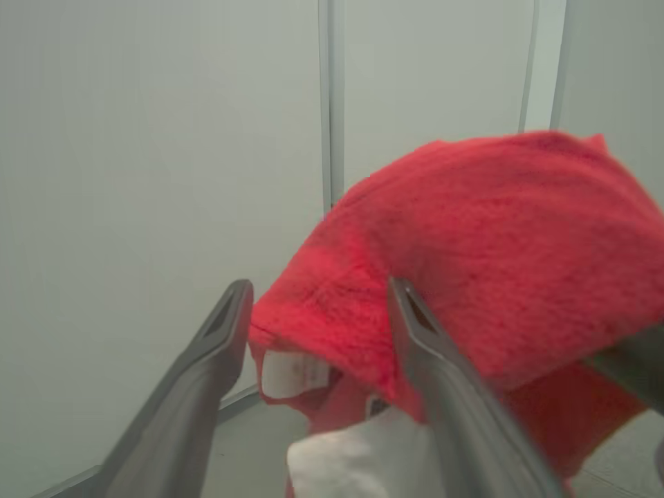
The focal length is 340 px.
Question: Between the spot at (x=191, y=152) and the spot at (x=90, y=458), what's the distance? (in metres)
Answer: distance from the spot at (x=191, y=152) to the spot at (x=90, y=458) is roughly 0.597 m

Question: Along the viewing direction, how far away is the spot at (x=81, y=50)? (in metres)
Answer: From the lens, the spot at (x=81, y=50) is about 0.450 m away.

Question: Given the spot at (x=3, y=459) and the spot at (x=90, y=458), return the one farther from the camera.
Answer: Of the spot at (x=3, y=459) and the spot at (x=90, y=458), the one with the larger depth is the spot at (x=90, y=458).

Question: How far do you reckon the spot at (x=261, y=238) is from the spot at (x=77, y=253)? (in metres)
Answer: Straight-line distance, the spot at (x=261, y=238) to the spot at (x=77, y=253): 0.343 m.

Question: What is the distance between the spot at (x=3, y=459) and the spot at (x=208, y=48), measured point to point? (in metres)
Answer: In the real scene, the spot at (x=3, y=459) and the spot at (x=208, y=48) are separated by 0.762 m, point to point.

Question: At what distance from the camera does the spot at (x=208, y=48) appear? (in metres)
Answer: Along the camera's viewing axis, the spot at (x=208, y=48) is 0.571 m out.

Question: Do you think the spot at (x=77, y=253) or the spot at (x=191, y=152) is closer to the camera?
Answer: From the camera's viewpoint, the closer of the spot at (x=77, y=253) and the spot at (x=191, y=152) is the spot at (x=77, y=253).

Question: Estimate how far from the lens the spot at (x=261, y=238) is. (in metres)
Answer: The distance between the lens and the spot at (x=261, y=238) is 0.757 m.

